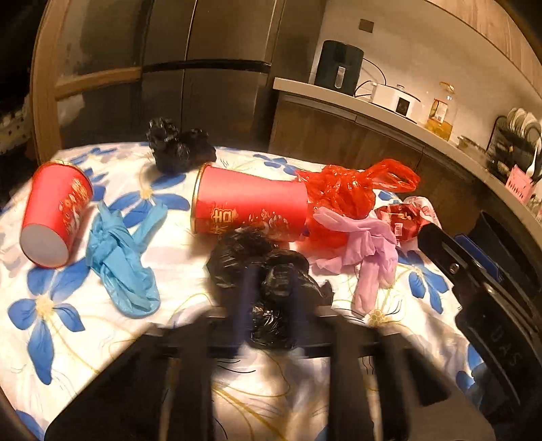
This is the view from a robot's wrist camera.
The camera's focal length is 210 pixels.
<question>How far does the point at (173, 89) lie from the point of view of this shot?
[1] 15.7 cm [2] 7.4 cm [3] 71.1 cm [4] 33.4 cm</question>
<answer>3</answer>
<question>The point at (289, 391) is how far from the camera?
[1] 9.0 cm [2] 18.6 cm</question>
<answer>1</answer>
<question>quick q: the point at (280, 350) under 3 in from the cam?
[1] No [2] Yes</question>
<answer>1</answer>
